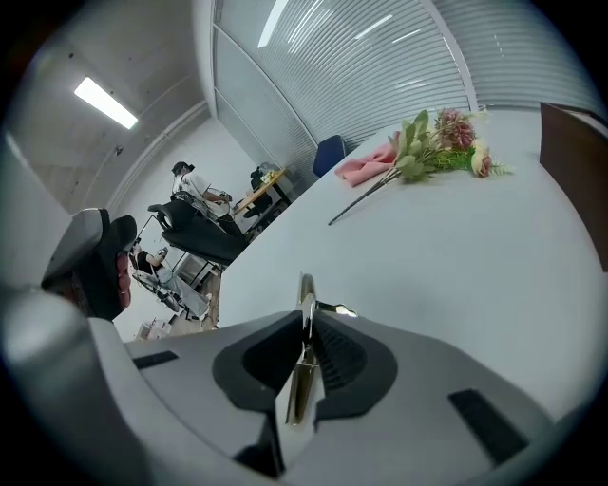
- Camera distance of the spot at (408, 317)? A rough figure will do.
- approx. 102 mm
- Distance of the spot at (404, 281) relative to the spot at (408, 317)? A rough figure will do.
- approx. 36 mm
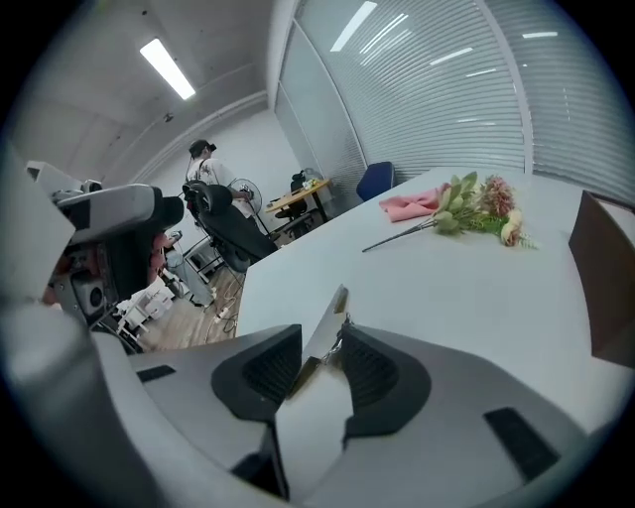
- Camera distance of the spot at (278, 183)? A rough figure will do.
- approx. 3009 mm
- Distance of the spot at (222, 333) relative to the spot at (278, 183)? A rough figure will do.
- approx. 2894 mm
